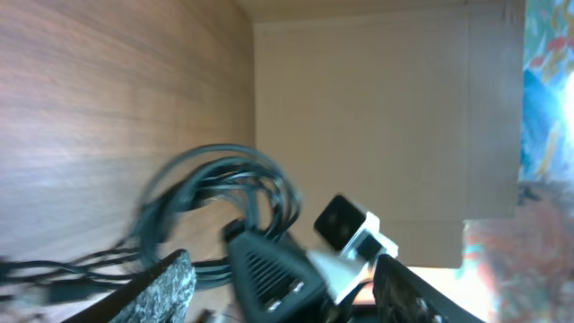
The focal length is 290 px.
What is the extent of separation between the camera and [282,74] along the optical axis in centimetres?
92.1

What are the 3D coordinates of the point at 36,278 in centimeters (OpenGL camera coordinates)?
(-23.9, -11.0, -27.3)

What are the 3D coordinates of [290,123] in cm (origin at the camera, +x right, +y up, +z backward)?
(0.8, 12.5, -93.4)

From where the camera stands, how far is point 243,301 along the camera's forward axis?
190mm

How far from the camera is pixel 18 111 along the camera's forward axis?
25.7cm

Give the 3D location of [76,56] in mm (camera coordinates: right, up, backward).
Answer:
(-229, 115, -313)

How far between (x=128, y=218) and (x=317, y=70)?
69.2cm

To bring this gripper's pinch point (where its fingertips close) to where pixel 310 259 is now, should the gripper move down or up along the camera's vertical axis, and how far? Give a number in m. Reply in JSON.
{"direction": "down", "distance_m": 0.039}

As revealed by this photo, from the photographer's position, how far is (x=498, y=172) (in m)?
0.84

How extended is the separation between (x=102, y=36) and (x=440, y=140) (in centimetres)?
84.7

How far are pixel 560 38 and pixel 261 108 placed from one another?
199.4 cm

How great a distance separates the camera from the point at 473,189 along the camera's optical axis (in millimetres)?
855

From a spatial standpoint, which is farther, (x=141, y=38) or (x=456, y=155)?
(x=456, y=155)

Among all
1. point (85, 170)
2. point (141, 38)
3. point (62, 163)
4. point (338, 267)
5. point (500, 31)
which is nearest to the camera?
point (338, 267)

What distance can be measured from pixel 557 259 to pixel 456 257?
66.10 inches

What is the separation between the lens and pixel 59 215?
0.967 ft

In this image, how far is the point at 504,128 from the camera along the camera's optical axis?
817 mm

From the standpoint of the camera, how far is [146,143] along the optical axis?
0.43m

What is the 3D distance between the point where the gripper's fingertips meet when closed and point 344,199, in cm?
16.4

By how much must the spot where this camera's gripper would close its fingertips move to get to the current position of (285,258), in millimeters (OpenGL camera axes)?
(0, -31, -99)

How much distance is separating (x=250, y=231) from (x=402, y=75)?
81.4 cm

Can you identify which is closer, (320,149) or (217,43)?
(217,43)

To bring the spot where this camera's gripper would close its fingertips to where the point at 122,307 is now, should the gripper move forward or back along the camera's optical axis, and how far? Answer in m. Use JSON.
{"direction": "back", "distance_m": 0.037}

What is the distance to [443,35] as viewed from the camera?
81.3 cm

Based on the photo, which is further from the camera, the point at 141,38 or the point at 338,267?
the point at 141,38

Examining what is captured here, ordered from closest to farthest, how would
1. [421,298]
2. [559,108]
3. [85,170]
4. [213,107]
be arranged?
[421,298], [85,170], [213,107], [559,108]

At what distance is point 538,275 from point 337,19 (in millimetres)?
2243
